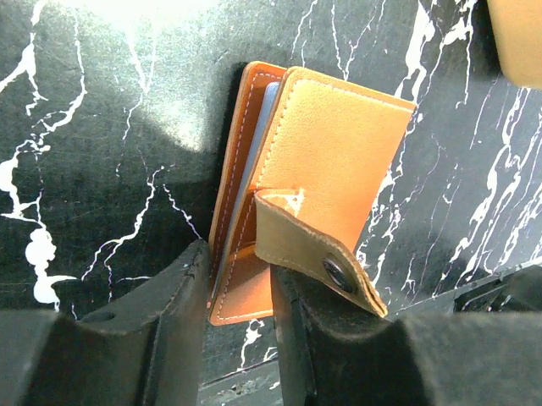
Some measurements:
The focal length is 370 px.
The distance from the camera to pixel [517, 207] is 35.4 cm.
The distance between the lens and pixel [251, 289] is 15.2 cm.
Of pixel [254, 124] and pixel [469, 166], the one with the larger depth is pixel [469, 166].
Pixel [122, 283] appears at a camera distance of 13.4 cm.
The vector from pixel [527, 149] to pixel [469, 166] has a length of 8.8 cm.
From the lens, pixel [354, 90] is about 12.9 cm away.
Along the camera's viewing axis, pixel [527, 149] is 31.3 cm out.
